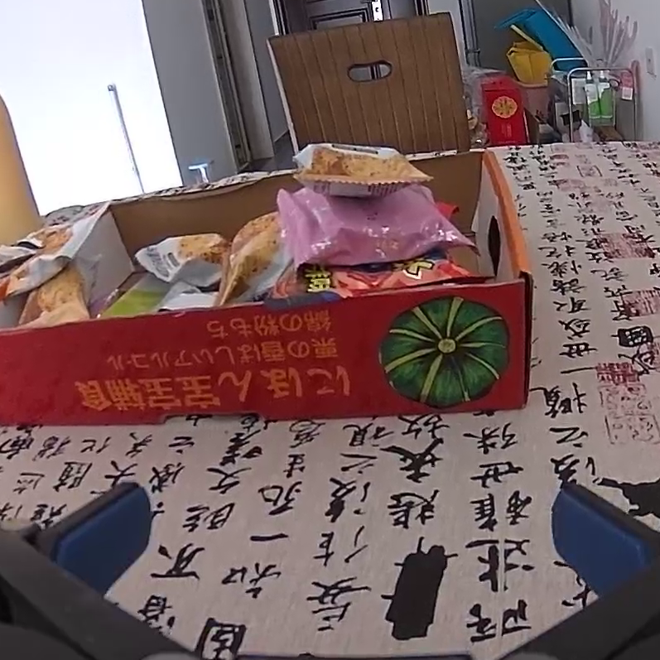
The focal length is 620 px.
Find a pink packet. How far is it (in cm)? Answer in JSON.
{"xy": [399, 226], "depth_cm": 29.3}
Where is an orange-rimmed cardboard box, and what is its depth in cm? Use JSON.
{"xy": [445, 345], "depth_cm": 27.4}
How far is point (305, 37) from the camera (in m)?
1.185
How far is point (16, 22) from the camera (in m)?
2.484
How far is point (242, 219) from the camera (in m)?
0.497
